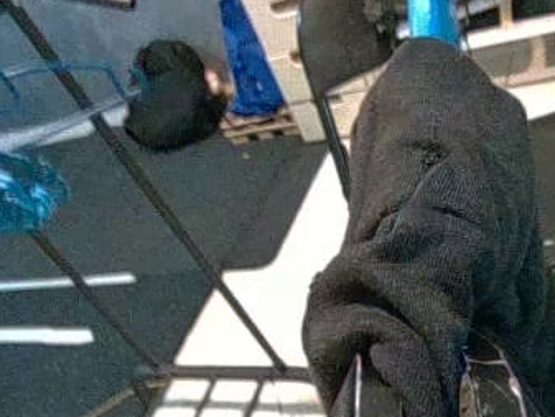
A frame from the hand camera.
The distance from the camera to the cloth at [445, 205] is 10.3 cm.
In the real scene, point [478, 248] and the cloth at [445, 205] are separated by 0.9 cm, point to point.
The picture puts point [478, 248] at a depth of 9.9 cm.
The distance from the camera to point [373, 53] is 91.2 cm.
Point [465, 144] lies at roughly 11.5 cm from the camera.
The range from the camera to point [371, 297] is 9.3 cm.
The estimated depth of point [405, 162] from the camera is 11.5 cm.
